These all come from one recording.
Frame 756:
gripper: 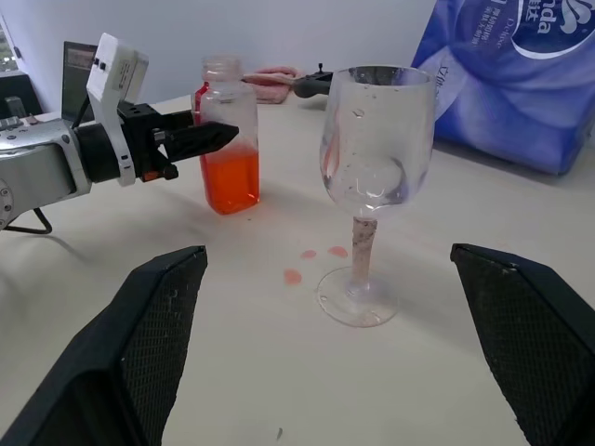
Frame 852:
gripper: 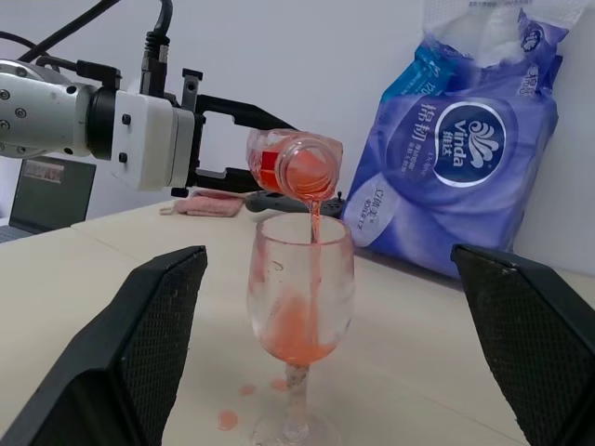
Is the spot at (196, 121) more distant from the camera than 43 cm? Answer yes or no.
no
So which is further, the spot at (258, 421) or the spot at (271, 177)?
the spot at (258, 421)
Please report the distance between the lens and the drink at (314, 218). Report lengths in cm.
23.7 cm
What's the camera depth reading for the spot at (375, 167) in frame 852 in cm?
61.0 cm
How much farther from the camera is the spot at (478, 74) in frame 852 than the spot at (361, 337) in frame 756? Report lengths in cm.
31.4 cm
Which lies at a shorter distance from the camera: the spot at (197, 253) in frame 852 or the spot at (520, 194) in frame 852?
the spot at (197, 253) in frame 852
